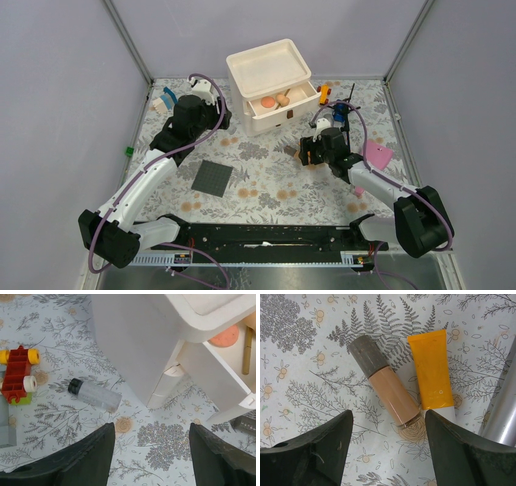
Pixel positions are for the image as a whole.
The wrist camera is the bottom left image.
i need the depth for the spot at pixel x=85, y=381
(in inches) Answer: 15.9 in
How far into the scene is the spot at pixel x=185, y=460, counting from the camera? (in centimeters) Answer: 39.3 cm
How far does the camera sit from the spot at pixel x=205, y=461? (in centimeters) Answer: 9.8 cm
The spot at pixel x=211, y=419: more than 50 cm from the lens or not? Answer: Nope
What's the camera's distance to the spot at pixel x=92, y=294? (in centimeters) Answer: 33.4 cm
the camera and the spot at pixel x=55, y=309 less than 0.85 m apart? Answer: Yep
